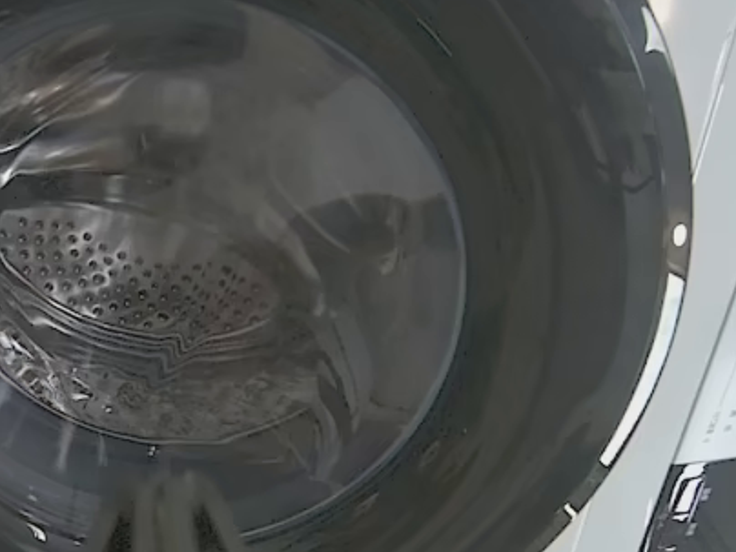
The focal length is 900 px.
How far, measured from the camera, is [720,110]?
0.426m

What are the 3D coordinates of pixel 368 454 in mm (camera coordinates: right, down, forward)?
(0, 95, 470)

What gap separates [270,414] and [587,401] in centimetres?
16.0

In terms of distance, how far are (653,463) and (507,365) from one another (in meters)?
0.128

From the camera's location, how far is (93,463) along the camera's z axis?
480mm

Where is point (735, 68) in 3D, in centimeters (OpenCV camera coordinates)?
(15.0, -8.6, 41.9)

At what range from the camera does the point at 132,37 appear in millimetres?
387

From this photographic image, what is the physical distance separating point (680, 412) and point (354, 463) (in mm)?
171

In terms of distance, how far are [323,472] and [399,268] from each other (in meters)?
0.122

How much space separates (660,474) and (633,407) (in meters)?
0.083

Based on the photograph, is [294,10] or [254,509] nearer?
[294,10]

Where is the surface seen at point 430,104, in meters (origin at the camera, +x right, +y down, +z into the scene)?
(0.024, -0.071, 0.396)

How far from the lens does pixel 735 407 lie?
505 millimetres

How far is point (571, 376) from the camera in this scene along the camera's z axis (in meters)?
0.436

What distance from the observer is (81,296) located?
0.446m

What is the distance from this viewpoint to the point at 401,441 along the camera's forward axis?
1.521ft

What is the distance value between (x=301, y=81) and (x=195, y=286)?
0.389 feet

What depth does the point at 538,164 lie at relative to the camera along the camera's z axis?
39.8 centimetres

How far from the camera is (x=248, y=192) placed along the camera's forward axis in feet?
1.425
